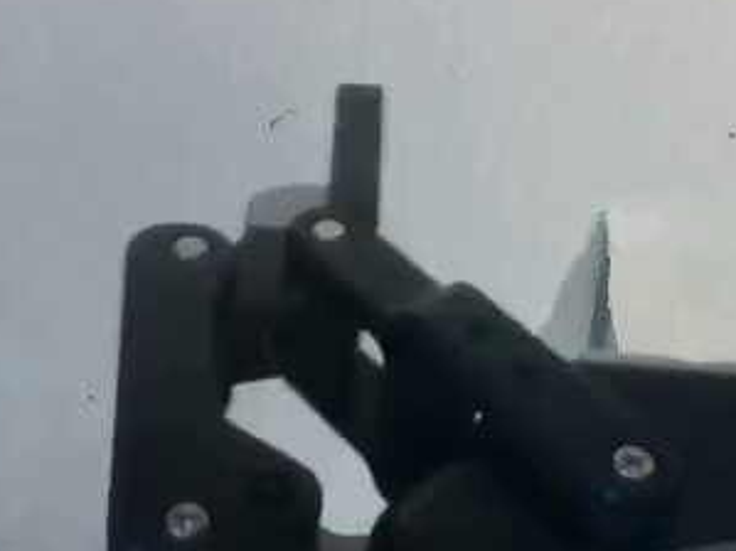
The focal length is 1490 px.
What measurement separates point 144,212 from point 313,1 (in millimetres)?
144

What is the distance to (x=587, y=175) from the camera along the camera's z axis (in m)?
0.672

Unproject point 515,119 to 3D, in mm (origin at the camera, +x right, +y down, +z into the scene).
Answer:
(65, -68, 654)

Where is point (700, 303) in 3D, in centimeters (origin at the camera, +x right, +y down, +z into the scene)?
(16.1, 1.4, 71.9)

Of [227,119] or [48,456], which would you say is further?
[48,456]

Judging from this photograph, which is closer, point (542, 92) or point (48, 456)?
point (542, 92)

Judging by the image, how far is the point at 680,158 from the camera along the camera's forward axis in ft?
2.172

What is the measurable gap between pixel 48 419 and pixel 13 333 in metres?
0.065

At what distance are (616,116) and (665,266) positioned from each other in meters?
0.092

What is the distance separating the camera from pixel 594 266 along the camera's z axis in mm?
702

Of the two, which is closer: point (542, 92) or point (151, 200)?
point (542, 92)

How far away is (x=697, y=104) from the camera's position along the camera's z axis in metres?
0.642

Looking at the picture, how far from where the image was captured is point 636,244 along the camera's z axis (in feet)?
2.287

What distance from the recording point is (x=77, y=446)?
82.2 cm

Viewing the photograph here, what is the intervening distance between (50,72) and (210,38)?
0.074 meters

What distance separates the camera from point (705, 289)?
0.713m

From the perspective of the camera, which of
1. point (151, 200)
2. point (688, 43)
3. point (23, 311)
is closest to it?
point (688, 43)

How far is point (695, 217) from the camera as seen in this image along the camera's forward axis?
2.243 ft

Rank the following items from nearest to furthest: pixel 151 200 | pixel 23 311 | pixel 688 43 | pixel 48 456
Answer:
pixel 688 43
pixel 151 200
pixel 23 311
pixel 48 456

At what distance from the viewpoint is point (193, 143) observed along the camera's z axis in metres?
0.677

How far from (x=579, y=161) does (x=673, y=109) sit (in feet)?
0.157

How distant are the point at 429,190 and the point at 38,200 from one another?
182mm

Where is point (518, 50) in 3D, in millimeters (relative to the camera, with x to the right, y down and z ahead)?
(63, -94, 631)
